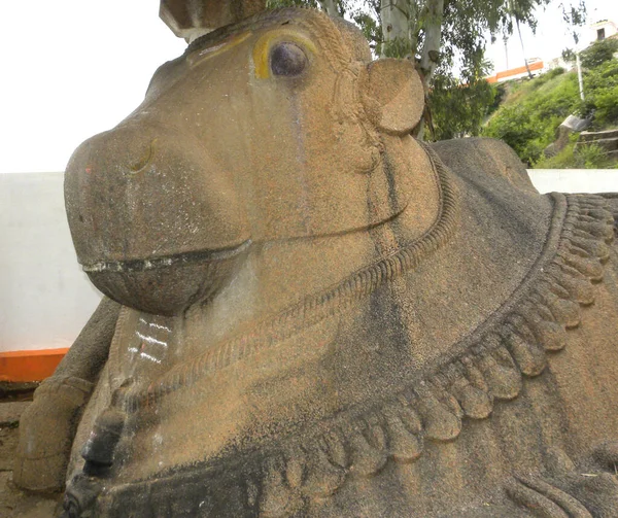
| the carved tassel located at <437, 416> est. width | 11 cm |
